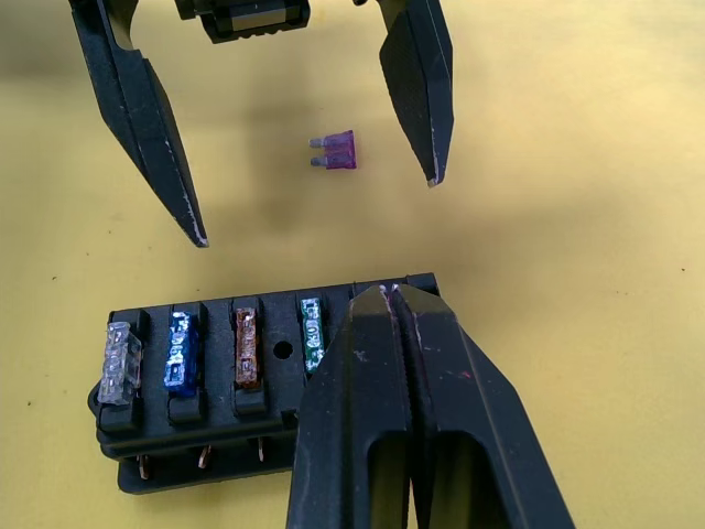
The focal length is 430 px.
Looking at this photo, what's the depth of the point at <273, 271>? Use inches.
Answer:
6.2 in, roughly.
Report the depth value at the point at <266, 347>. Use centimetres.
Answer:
The depth is 11.6 cm.
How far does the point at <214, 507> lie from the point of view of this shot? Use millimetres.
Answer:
It's about 123 mm away.
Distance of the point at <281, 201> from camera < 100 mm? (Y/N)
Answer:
N
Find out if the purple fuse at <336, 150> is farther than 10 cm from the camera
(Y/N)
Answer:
Y
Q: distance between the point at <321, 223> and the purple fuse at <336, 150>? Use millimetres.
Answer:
Straight line: 32 mm.
